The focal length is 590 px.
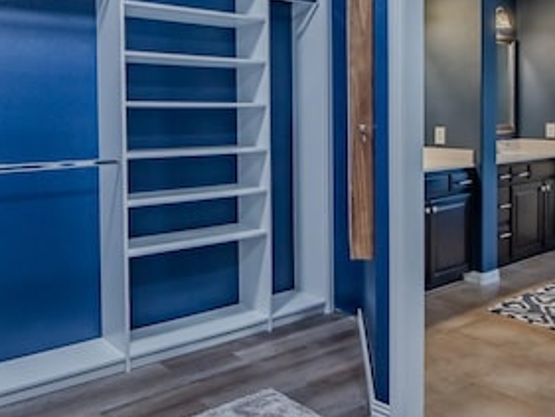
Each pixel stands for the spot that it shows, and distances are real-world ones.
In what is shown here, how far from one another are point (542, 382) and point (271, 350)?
4.46ft

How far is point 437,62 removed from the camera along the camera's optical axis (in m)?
4.95

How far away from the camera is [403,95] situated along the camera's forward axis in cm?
237

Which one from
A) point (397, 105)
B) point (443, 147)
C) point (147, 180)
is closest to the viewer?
point (397, 105)

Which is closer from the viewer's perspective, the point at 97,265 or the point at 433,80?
the point at 97,265

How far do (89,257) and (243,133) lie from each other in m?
1.17

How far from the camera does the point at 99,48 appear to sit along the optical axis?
3.04 metres

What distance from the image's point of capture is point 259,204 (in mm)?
3616

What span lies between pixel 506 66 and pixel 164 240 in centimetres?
432

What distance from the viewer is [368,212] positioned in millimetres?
2689

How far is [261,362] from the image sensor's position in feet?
10.8

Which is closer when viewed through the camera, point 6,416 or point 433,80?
point 6,416

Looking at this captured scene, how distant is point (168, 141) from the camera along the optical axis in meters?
3.47

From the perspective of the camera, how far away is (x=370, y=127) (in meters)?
2.61

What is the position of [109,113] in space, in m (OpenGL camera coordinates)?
(-0.88, 0.50, -3.01)

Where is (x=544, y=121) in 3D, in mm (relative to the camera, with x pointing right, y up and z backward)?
(2612, 881, -5949)

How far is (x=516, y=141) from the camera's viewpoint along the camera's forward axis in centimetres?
613

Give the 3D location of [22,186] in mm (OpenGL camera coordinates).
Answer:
(-1308, 117, -2980)

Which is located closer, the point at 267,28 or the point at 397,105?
the point at 397,105

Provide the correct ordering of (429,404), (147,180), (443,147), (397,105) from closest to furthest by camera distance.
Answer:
(397,105) < (429,404) < (147,180) < (443,147)

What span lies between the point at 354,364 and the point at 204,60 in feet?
5.87

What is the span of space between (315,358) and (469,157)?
224 centimetres

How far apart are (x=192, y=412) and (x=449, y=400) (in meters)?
1.18
